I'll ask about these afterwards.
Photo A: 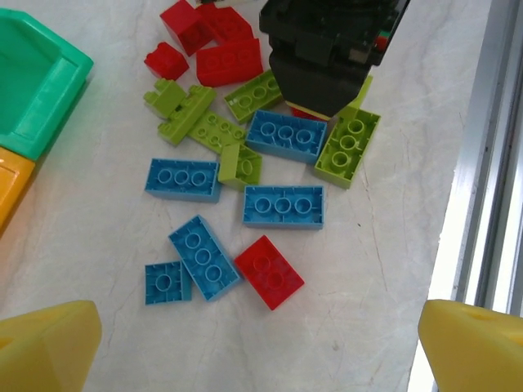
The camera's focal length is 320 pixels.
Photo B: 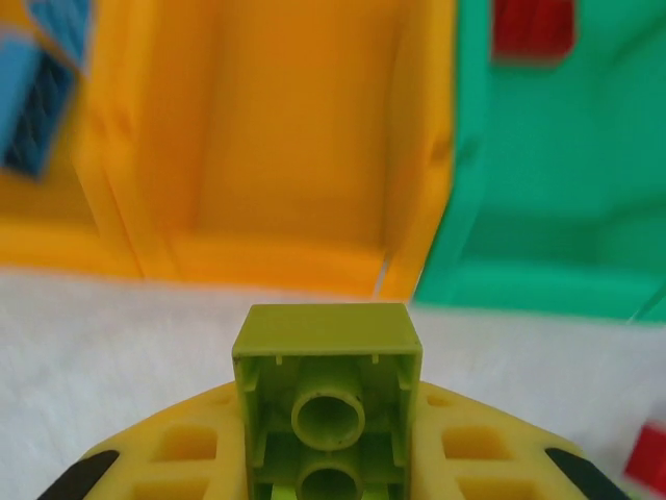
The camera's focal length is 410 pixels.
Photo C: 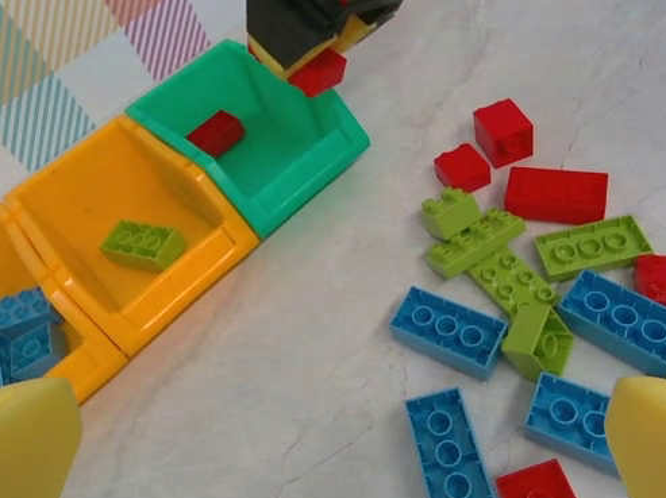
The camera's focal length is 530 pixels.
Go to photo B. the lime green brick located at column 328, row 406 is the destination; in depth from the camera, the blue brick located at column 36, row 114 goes closer
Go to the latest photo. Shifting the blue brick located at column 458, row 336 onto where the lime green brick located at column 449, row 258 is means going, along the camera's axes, 0.0 centimeters left, 4.4 centimeters up and 2.7 centimeters forward.
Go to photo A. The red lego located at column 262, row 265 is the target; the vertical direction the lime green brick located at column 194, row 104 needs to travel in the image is down.
